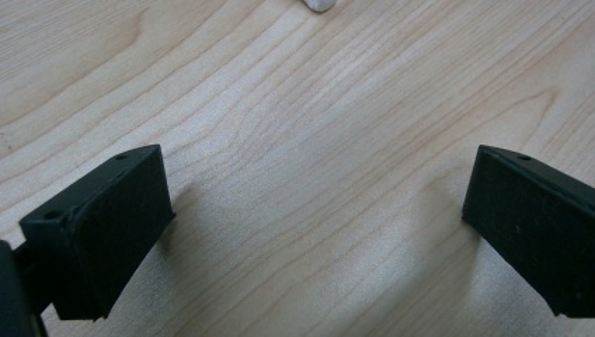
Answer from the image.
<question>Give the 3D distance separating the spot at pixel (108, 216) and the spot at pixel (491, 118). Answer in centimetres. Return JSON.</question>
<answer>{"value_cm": 12.2}</answer>
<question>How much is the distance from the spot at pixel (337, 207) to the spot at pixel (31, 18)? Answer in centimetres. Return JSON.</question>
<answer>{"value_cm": 14.5}</answer>
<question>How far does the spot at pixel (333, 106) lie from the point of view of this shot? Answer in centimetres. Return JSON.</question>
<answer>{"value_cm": 11.1}</answer>
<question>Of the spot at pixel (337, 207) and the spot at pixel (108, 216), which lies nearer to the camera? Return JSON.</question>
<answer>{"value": "spot at pixel (108, 216)"}</answer>
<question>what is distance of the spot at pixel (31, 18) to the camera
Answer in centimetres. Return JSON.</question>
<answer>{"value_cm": 12.5}</answer>
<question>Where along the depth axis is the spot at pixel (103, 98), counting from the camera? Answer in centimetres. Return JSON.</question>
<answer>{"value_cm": 11.1}</answer>
